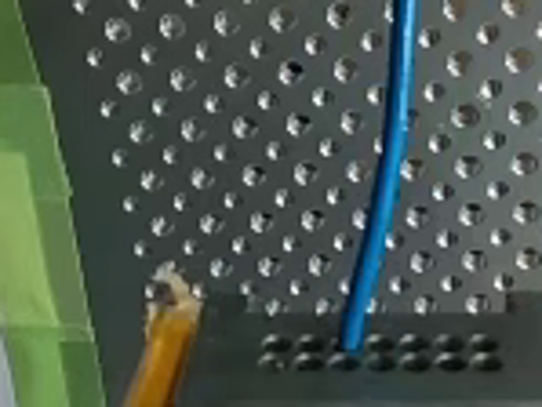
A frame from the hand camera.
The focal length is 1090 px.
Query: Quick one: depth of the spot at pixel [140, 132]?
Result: 16.3 in
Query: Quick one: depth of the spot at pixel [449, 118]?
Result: 15.1 in
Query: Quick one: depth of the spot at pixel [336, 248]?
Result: 16.5 in
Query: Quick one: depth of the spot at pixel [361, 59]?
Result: 14.9 in
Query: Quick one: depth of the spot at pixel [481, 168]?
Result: 15.5 in
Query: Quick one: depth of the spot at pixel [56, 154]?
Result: 16.6 in
